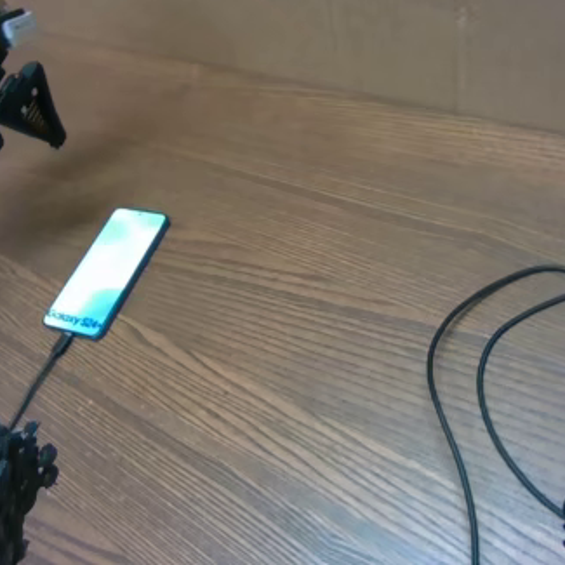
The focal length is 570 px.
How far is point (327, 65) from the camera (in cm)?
69.1
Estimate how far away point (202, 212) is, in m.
0.63
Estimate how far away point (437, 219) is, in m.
0.56
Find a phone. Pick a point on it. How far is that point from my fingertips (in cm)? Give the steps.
Where the fingertips would meet: pixel (308, 456), depth ≈ 9.5 cm
Phone: pixel (89, 303), depth ≈ 57.3 cm
Forward = object depth - fingertip depth = 57.3 - 9.5 = 47.8 cm
Right of the fingertips ≈ -22.3 cm
Down from the fingertips ≈ 2.0 cm
Straight-line distance = √(forward² + right² + down²) = √(47.8² + (-22.3)² + 2.0²) = 52.8 cm
